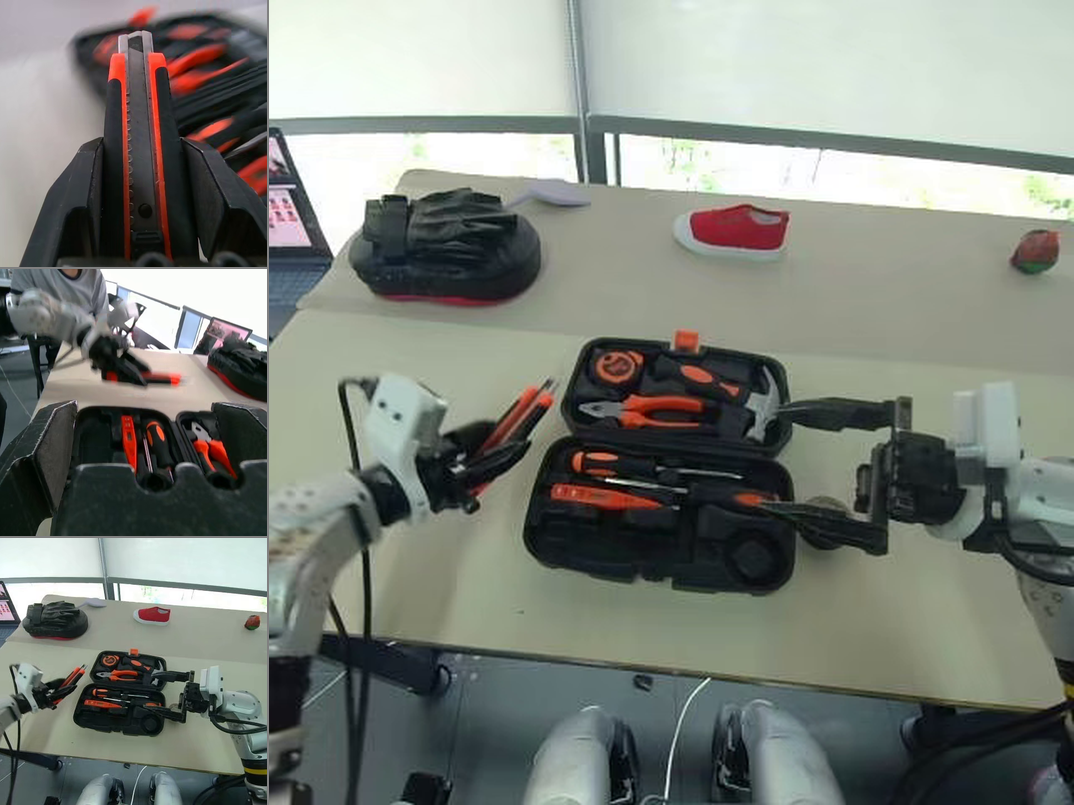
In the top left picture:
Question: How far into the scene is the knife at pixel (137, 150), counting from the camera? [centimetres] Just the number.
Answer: 8

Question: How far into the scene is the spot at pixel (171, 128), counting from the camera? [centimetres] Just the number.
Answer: 9

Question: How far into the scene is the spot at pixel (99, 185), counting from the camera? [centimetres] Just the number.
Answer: 7

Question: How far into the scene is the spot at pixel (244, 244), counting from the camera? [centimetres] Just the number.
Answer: 6

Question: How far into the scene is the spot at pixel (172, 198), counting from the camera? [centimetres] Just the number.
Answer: 7

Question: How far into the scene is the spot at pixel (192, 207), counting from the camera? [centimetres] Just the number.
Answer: 7

